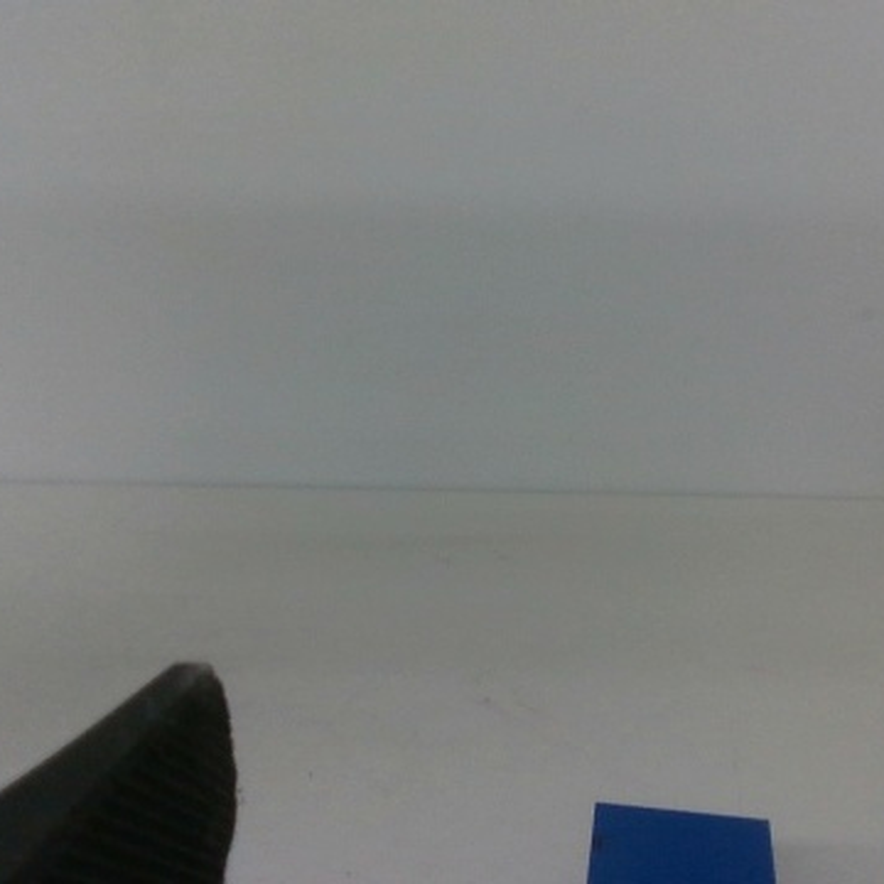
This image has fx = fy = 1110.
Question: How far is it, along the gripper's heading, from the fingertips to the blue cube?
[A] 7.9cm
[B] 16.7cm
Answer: B

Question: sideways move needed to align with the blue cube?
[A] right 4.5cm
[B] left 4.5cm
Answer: A

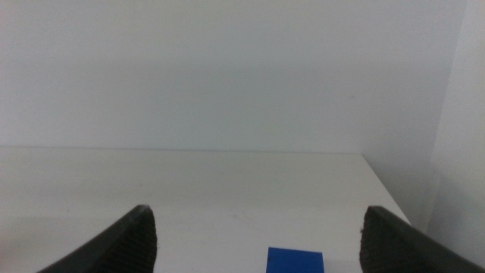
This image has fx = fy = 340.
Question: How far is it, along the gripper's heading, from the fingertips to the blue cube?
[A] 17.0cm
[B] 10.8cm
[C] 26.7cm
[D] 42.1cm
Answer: A

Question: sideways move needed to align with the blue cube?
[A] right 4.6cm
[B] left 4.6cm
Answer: A

